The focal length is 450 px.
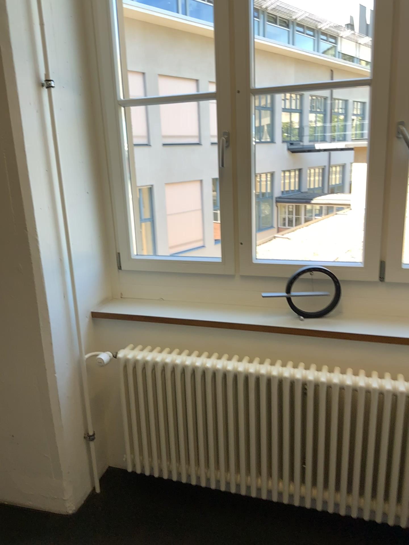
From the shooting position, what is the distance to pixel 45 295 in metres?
1.85

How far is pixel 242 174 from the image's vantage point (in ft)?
6.50

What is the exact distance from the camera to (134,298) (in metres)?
2.30

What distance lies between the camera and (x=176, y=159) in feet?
16.0

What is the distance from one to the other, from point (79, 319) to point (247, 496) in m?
1.15

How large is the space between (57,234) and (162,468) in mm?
1173

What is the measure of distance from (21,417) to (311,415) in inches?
49.7

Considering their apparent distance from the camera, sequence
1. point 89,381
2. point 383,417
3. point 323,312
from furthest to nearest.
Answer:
point 89,381
point 323,312
point 383,417

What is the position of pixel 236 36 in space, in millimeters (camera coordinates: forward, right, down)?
(1841, 133, -934)

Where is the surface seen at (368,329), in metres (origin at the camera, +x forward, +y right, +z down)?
(1.78, 0.65, 0.25)

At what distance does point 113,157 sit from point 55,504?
1.62 meters

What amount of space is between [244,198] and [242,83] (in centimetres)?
47

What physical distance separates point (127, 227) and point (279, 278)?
0.79 meters

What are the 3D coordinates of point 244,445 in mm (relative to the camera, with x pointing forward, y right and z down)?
(1956, 178, 769)

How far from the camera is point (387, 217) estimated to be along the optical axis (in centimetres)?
183

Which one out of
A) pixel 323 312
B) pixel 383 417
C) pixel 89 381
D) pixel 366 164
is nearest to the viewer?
pixel 383 417

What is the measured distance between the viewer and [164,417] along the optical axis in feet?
6.74

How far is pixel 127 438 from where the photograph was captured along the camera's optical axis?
2234mm

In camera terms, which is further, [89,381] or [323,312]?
[89,381]

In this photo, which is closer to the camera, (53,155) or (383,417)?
(383,417)

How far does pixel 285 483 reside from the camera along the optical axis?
201 cm

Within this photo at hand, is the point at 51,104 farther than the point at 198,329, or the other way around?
the point at 198,329

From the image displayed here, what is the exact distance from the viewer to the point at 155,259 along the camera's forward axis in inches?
89.4
